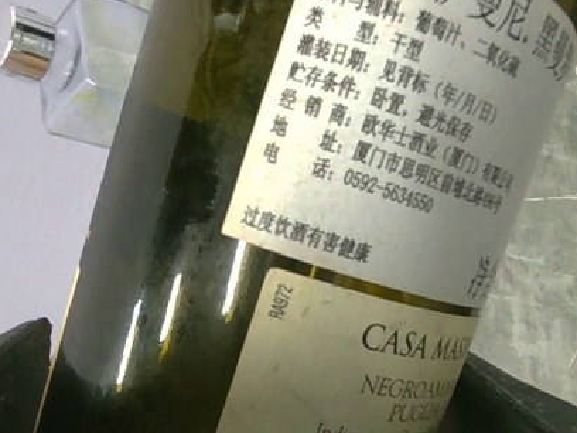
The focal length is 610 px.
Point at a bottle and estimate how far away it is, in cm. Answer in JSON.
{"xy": [357, 55], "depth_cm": 8.0}
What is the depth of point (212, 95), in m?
0.09
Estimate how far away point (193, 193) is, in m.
0.09
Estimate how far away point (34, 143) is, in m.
0.73
